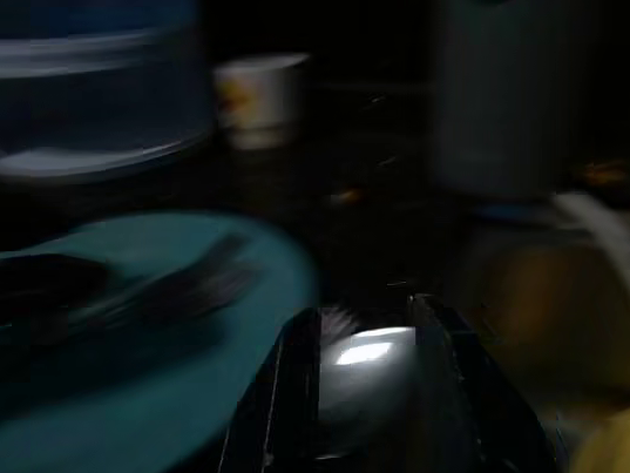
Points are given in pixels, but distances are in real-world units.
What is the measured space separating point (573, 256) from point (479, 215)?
0.075m

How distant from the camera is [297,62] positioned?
462 mm

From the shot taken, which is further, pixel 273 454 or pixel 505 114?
pixel 505 114

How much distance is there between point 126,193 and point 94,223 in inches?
3.55

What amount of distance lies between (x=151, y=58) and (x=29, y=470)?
1.157 feet

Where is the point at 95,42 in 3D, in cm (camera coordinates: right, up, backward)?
(-17.7, 15.7, -38.7)

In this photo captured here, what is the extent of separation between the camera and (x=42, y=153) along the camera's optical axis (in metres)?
0.443

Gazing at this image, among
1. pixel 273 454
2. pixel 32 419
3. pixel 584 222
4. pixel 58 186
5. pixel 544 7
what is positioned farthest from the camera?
pixel 58 186

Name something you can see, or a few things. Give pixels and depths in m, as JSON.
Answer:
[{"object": "spoon bowl", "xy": [359, 351], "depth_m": 0.186}]

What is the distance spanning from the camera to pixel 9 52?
38.1cm

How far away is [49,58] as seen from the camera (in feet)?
1.256

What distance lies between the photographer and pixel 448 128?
351mm

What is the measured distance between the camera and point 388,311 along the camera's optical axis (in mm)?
239

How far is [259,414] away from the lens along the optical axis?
7.4 centimetres

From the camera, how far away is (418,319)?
0.104m

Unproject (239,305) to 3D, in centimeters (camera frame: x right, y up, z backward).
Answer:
(-3.7, -3.4, -23.3)

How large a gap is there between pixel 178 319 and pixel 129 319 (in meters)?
0.025

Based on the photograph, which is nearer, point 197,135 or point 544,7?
point 544,7
